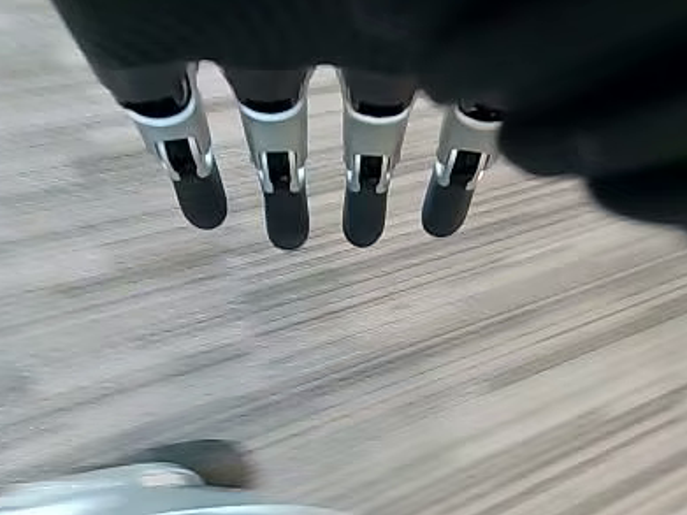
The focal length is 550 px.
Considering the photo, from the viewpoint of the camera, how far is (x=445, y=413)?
547mm

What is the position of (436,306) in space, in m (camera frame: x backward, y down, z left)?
(-0.582, 0.053, -0.099)

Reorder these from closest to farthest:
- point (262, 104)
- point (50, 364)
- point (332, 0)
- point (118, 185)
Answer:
1. point (332, 0)
2. point (262, 104)
3. point (50, 364)
4. point (118, 185)

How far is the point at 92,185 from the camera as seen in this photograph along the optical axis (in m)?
0.543

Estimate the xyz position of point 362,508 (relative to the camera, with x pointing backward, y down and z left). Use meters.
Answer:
(-0.500, 0.242, -0.018)

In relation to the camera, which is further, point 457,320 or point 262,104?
point 457,320

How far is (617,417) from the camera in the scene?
596 mm

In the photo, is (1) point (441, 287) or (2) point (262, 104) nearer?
(2) point (262, 104)

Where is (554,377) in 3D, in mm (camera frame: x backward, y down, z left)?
(-589, 132, -234)

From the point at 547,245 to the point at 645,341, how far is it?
169 mm

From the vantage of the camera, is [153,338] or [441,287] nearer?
[153,338]

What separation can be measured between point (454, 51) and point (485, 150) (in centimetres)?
9.1

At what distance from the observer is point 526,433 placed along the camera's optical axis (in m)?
0.561

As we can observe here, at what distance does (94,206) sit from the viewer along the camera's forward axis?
1.758 ft

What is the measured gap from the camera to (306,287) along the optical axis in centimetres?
55.7

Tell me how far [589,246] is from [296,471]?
42.7cm

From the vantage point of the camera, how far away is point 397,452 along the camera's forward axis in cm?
52.3

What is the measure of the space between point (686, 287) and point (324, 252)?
458 millimetres

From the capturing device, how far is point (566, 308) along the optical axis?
0.618 meters

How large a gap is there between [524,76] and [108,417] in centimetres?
48.4

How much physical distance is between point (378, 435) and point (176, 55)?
48.3 cm

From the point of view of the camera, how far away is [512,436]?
0.556 metres

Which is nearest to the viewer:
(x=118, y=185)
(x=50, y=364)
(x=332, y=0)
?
(x=332, y=0)
